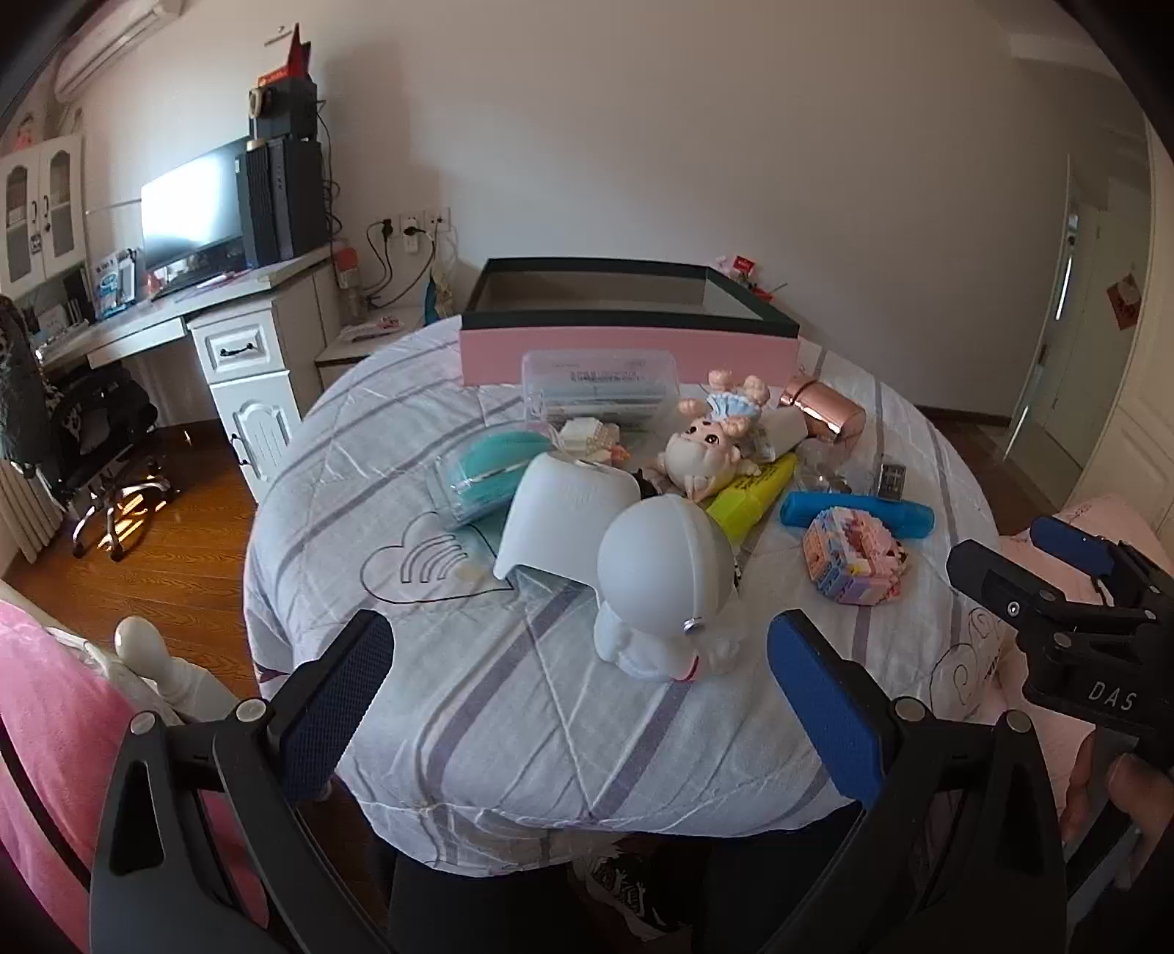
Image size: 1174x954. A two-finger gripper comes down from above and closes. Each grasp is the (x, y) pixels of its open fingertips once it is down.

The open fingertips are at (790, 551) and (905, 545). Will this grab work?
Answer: Yes

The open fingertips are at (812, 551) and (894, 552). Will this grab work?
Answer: No

